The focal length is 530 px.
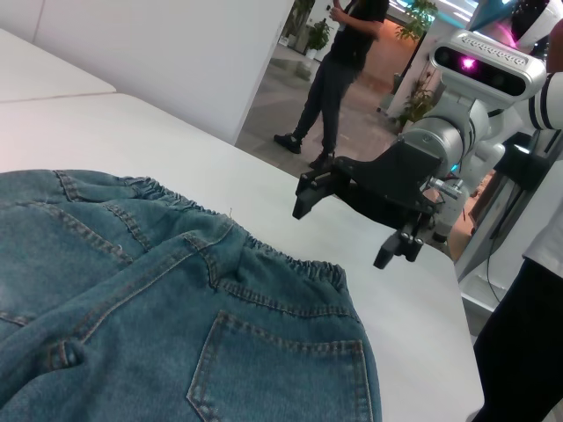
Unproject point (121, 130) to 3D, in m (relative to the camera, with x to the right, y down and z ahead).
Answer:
(-0.203, -0.110, 0.710)

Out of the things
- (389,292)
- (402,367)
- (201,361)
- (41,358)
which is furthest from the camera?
(389,292)

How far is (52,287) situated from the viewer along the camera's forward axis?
34.3 cm

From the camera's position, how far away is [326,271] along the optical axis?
489 mm

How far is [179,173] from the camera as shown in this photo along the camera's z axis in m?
0.656

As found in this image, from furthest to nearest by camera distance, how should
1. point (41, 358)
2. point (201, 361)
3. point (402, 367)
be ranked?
1. point (402, 367)
2. point (201, 361)
3. point (41, 358)

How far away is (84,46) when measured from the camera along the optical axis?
0.915 meters

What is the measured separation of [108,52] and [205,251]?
61.1cm

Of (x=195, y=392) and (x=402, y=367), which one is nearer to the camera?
(x=195, y=392)

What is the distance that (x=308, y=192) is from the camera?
0.417 meters

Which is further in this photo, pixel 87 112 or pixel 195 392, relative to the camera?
pixel 87 112

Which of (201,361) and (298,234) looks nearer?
(201,361)

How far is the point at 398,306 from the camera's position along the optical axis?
0.561m

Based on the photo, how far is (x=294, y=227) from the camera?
0.649 meters

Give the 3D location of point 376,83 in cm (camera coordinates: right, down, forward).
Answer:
(113.6, -146.2, 604.7)

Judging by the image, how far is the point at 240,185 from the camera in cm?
71.0

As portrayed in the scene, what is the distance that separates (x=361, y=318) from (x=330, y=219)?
0.246 meters

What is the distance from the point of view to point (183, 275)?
39.8 cm

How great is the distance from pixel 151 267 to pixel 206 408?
0.112 meters

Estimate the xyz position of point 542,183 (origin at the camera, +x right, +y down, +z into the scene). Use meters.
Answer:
(0.914, -0.105, 1.858)

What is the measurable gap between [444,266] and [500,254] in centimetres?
133.4

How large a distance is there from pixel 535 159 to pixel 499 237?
302mm

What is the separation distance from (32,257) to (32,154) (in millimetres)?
211
